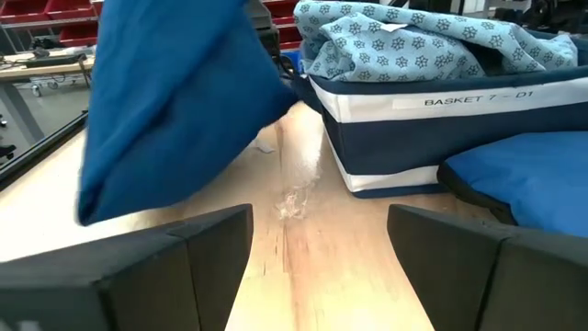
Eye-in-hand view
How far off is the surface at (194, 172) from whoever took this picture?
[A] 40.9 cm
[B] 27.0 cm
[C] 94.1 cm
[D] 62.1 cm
B
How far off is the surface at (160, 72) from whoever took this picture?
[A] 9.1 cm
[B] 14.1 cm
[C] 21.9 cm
C
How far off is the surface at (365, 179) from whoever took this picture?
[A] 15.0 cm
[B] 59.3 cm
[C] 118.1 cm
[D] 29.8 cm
D
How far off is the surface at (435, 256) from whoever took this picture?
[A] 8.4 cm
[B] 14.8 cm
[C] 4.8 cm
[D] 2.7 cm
A
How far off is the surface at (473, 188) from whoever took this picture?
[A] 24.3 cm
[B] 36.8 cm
A
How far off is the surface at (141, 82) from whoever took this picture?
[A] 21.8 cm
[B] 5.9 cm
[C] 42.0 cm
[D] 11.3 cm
A
